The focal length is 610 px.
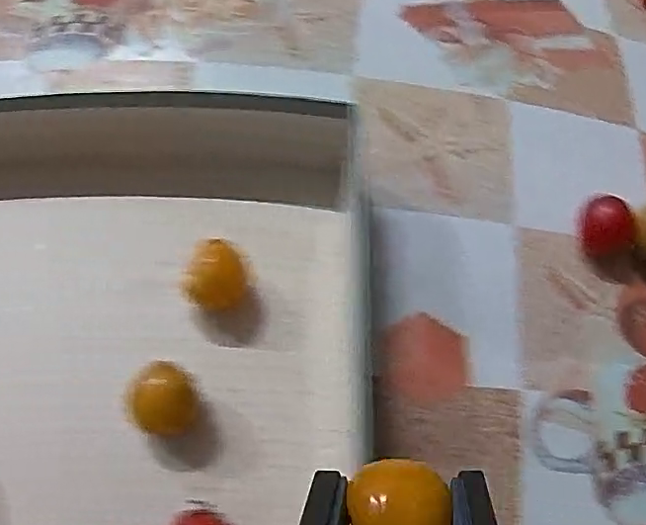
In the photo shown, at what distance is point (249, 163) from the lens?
0.223 metres

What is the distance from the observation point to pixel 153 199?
0.710 ft

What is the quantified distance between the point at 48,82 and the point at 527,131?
208mm

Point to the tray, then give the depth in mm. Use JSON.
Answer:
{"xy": [351, 291], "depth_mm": 173}

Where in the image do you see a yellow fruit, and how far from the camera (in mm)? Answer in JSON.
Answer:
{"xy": [397, 510], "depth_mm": 105}

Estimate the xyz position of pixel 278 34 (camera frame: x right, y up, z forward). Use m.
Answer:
(-0.022, 0.102, 0.259)

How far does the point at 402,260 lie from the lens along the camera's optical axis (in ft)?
0.706

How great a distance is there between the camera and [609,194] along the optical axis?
236 millimetres

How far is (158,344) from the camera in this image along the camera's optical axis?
0.192 m

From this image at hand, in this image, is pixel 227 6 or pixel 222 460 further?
pixel 227 6

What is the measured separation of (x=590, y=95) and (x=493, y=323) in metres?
0.131

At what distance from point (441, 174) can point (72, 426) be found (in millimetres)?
161

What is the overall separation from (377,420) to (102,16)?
0.721 ft

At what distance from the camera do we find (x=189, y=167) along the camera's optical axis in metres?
0.222

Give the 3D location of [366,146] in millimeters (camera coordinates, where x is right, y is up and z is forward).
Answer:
(16, 45, 235)

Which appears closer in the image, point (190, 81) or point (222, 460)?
point (222, 460)

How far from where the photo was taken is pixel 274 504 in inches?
6.78

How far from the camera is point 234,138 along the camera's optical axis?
0.213 m

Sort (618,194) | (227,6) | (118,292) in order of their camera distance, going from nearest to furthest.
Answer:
(118,292)
(618,194)
(227,6)
